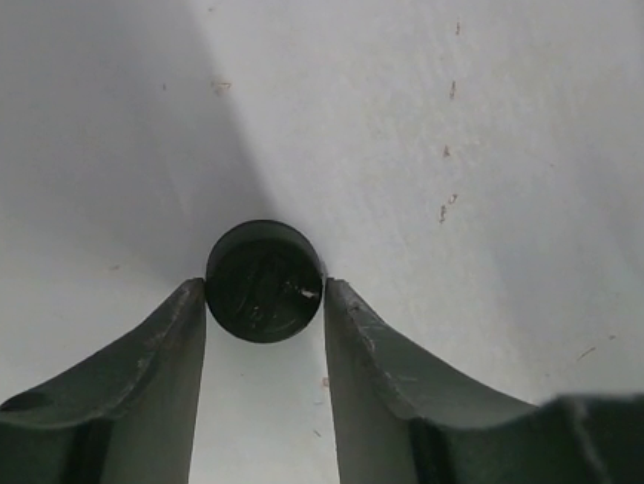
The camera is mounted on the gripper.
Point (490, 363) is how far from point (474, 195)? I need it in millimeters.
50 millimeters
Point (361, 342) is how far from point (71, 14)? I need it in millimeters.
100 millimeters
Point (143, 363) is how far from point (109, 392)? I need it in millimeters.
13 millimeters
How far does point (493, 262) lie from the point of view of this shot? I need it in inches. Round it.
6 inches
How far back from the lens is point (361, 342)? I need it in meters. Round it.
0.10 meters
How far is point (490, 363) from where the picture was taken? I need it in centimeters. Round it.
17 centimeters
